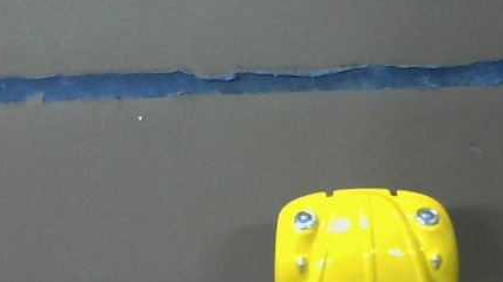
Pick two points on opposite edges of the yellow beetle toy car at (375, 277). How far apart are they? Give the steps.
Physical size ≈ 4.8 cm
Opposite edges: (274, 277), (457, 277)
Apparent size = 457 - 274 = 183 px
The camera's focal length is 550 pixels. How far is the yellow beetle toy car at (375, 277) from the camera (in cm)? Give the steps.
Depth = focal length × physical size / apparent size = 550 × 4.8 / 183 = 14.4 cm
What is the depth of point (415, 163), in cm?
20.6
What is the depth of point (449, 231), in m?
0.147
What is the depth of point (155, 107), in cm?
19.9
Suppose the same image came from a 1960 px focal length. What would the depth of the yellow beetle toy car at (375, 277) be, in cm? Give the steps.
Depth = focal length × physical size / apparent size = 1960 × 4.8 / 183 = 51.4 cm
